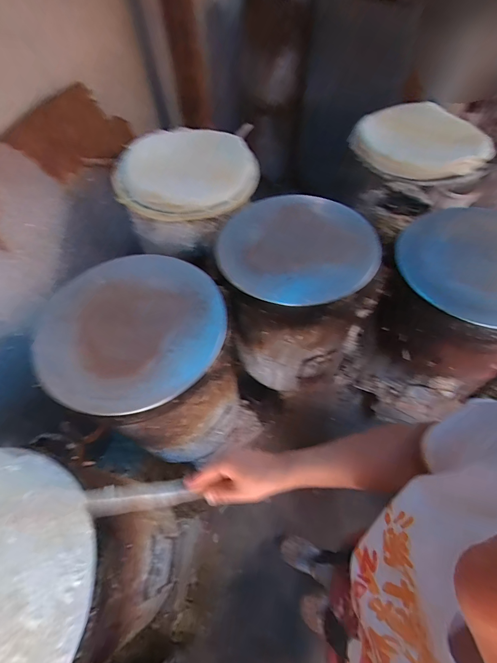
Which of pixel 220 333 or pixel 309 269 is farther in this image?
pixel 309 269

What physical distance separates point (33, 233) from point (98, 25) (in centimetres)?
76.4

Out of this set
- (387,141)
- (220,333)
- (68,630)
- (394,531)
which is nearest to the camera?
(394,531)

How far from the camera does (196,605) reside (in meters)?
1.087

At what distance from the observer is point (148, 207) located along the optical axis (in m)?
0.887

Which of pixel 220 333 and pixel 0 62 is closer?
pixel 220 333

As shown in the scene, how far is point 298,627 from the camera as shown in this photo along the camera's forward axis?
110.9 cm

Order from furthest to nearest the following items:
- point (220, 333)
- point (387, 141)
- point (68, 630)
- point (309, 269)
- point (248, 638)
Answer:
point (248, 638)
point (387, 141)
point (309, 269)
point (220, 333)
point (68, 630)

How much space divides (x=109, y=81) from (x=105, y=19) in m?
0.195

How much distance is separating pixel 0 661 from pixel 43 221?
97.1cm

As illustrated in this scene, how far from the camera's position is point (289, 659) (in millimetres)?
1065

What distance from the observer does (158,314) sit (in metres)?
0.690

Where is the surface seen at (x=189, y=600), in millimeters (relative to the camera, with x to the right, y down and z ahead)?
(-197, 894, 1084)

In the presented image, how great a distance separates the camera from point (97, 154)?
3.515 ft

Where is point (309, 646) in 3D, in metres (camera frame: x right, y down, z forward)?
(0.204, 1.049, 1.085)

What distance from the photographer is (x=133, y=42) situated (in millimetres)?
1275

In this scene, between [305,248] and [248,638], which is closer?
[305,248]

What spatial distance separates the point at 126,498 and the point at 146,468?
3.011ft

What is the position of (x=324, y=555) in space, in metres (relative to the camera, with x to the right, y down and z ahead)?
(0.159, 0.469, 0.684)

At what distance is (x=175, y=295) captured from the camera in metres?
0.716

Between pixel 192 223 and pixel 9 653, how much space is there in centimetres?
85.4

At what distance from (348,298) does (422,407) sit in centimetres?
57.0

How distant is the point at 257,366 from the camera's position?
1018 millimetres
